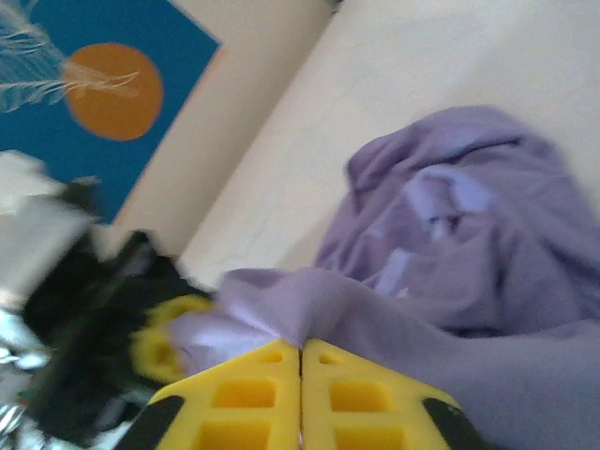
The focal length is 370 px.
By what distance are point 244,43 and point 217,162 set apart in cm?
24.0

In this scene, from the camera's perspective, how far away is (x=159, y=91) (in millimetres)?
673

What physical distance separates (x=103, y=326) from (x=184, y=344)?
0.04 m

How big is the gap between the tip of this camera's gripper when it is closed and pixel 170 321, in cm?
9.7

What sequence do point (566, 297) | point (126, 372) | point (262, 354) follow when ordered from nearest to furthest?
point (262, 354), point (126, 372), point (566, 297)

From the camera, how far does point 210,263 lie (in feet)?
2.06

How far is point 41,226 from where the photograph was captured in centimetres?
12.3

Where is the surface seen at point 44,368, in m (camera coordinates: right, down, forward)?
(-0.105, 0.060, 0.151)

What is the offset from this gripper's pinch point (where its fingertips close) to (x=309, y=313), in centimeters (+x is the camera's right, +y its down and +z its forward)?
(0.2, -1.1, 0.1)

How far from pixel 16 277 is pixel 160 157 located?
2.087ft

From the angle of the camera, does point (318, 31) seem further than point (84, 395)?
Yes

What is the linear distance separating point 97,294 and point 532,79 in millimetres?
389

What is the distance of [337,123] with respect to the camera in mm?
533

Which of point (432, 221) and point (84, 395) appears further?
point (432, 221)

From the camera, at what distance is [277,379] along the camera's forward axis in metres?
0.07

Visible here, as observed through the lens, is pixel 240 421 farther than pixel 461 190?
No

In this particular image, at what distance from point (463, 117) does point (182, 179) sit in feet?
1.85

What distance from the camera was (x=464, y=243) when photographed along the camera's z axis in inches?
9.47

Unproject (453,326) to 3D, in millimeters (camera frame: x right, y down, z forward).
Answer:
(94, 62, 223)

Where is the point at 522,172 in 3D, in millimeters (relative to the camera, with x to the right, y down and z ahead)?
(165, -38, 269)

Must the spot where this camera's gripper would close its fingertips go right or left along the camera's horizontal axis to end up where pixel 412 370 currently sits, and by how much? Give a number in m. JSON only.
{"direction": "right", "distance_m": 0.035}

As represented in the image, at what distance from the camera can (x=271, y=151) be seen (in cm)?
64.4

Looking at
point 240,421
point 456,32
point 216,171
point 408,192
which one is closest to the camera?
point 240,421

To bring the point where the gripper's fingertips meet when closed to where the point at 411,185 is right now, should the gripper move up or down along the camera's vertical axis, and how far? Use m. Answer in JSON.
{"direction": "up", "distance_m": 0.068}

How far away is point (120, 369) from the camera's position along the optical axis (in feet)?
0.50

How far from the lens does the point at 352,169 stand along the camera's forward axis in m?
0.42

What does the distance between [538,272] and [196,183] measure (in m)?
0.66
